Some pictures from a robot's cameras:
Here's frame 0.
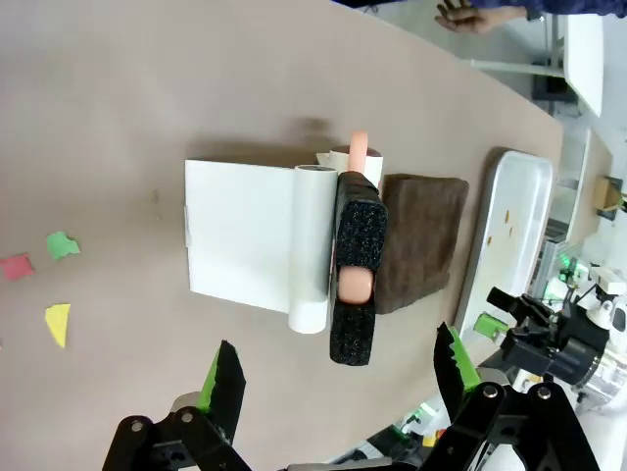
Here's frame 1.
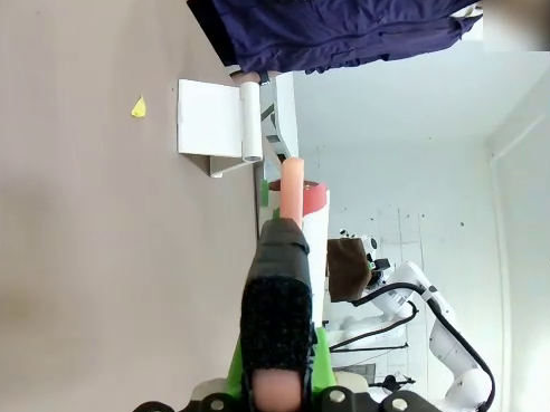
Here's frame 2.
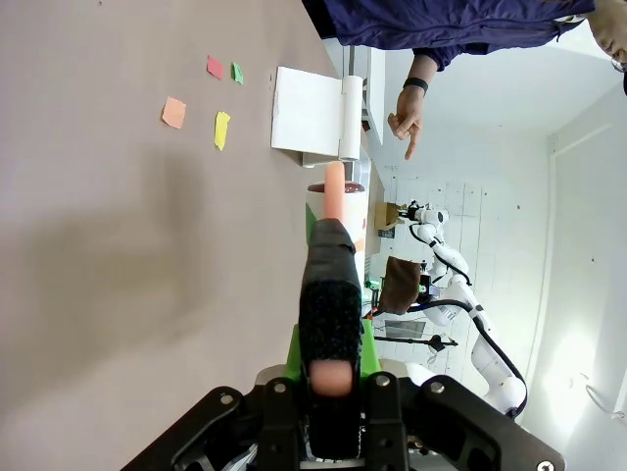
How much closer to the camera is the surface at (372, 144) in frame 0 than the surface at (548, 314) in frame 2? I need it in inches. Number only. 123.8
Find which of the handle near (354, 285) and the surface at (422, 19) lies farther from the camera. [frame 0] surface at (422, 19)
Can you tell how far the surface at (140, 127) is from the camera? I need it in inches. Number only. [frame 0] 8.0
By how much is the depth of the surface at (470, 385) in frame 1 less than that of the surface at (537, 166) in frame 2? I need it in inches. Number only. 108.0
